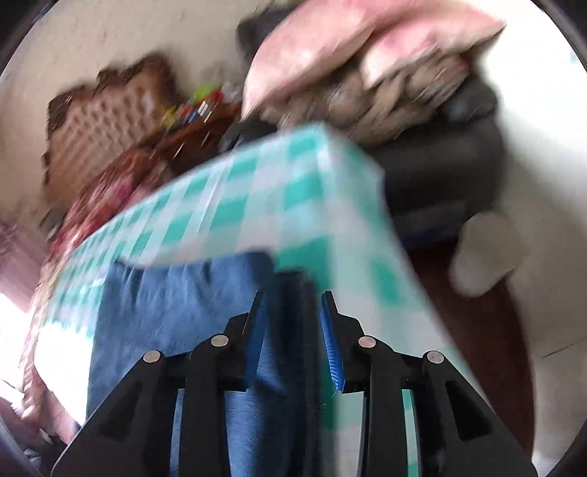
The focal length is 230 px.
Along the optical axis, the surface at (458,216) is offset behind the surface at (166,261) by 30.2 cm.
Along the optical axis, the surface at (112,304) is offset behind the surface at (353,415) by 11.5 cm.
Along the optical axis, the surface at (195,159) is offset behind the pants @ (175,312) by 83.5 cm.
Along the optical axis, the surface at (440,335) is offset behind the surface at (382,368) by 14.2 cm.
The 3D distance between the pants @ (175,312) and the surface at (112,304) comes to 15.2 cm.
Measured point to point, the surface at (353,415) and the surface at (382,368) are 9.4 cm apart.
